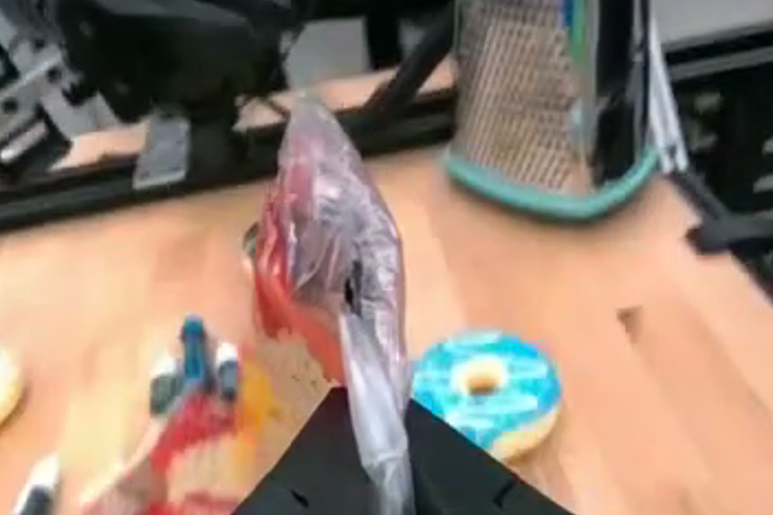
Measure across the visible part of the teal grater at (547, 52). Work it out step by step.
Physical size ~ 12.9 cm
Endpoints: (456, 52), (648, 52)
Apparent size = 648 - 456 = 192 px
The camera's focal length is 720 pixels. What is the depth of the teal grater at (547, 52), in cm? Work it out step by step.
Depth = focal length * physical size / apparent size = 720 * 12.9 / 192 = 48.4 cm
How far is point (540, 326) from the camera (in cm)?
46.4
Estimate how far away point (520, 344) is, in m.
0.417
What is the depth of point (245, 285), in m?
0.556
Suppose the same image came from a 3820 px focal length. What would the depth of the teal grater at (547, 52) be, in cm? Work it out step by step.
Depth = focal length * physical size / apparent size = 3820 * 12.9 / 192 = 256.7 cm
